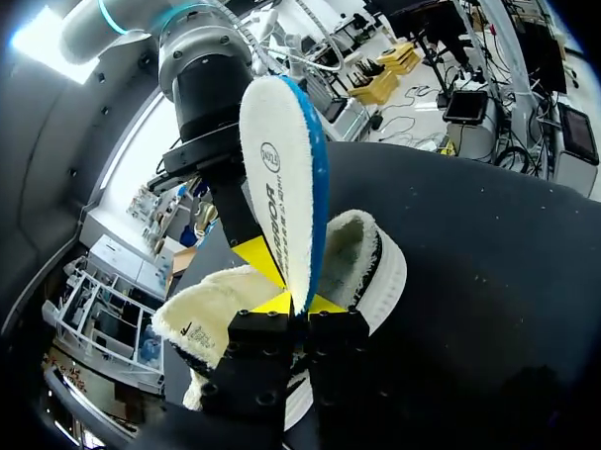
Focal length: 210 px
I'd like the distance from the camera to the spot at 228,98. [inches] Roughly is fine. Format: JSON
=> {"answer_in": 4}
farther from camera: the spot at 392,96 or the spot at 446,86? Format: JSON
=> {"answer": "spot at 392,96"}
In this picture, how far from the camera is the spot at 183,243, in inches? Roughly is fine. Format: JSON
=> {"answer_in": 147}
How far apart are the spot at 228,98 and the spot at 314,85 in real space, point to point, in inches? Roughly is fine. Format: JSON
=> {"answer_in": 70}
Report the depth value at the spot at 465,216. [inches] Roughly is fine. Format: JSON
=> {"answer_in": 5}
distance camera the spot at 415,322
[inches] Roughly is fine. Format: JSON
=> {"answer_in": 5}
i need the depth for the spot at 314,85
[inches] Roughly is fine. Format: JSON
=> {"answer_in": 59}
